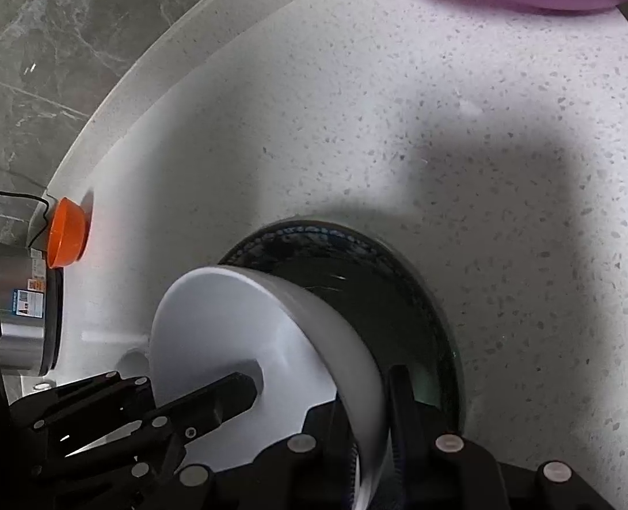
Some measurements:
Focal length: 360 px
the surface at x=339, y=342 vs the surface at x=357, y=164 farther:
The surface at x=357, y=164
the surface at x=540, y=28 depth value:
144 millimeters
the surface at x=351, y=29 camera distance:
223 millimeters
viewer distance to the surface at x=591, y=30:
125 millimeters
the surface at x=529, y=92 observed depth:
144 millimeters
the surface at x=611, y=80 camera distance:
117 millimeters
